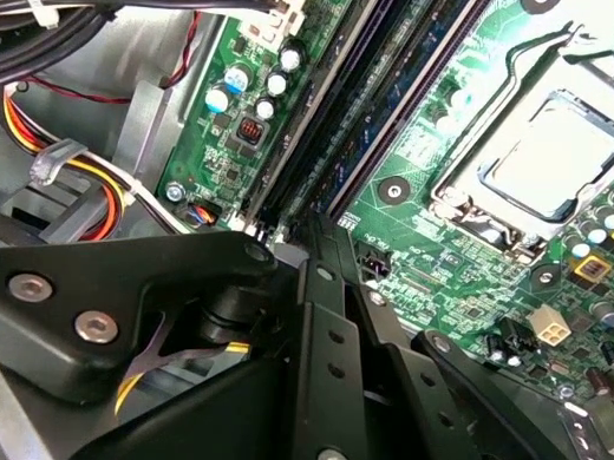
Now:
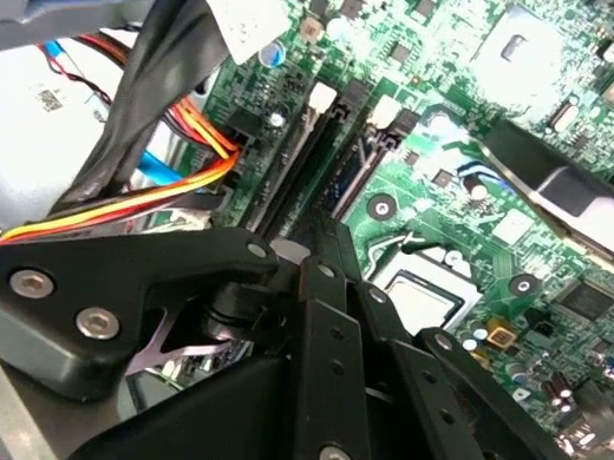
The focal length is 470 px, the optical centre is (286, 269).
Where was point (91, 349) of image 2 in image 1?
on the gripper
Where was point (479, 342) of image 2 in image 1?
out of view
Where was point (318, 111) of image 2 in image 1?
out of view
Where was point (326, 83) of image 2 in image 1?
out of view
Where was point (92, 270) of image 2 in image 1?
on the gripper
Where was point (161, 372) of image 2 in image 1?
hidden
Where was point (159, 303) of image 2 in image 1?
on the gripper
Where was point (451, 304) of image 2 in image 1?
out of view
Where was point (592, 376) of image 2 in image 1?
out of view
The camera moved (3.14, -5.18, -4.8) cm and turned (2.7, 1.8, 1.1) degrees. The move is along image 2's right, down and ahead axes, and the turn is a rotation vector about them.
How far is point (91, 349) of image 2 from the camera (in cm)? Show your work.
Match in image 1: it moves with the camera, so can't triangulate
Estimated depth ~ 6.9 cm
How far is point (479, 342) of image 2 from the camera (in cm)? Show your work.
Match in image 1: out of view, so can't triangulate
Estimated depth ~ 22.1 cm
